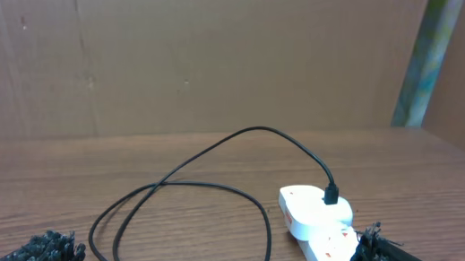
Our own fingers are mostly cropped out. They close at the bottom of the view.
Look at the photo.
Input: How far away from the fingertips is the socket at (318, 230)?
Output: 9.6 inches
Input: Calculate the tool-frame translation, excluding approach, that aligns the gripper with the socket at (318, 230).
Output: right 4.2 inches, down 5.6 inches
